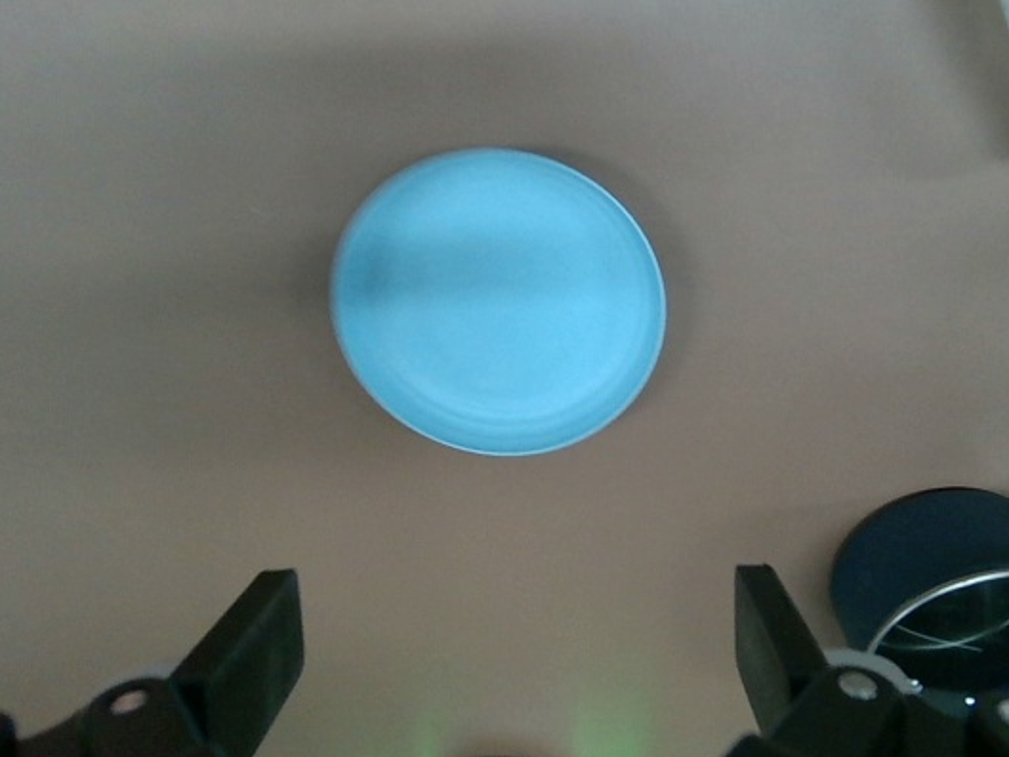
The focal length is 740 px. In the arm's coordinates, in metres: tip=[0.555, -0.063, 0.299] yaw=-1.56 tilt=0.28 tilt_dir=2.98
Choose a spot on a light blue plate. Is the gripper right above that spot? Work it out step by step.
Light blue plate: at (498, 296)
Spot straight below the gripper: (570, 212)
Error right in the picture ≈ -0.046 m
Error up in the picture ≈ -0.054 m
Picture right, in the arm's axes = (cos(yaw), sin(yaw)) = (cos(-1.56), sin(-1.56)) = (0.011, -1.000)
Picture up, in the arm's axes = (-sin(yaw), cos(yaw)) = (1.000, 0.011)
Move = error right · picture right + error up · picture up = -0.046 · (0.011, -1.000) + (-0.054) · (1.000, 0.011) = (-0.055, 0.045) m
Goal = tip + move = (0.555, -0.063) + (-0.055, 0.045) = (0.500, -0.018) m
Length of the move = √((-0.055)² + 0.045²) = 0.071 m
Lined up (within 0.02 m)? 0.071 ≥ 0.02, so no
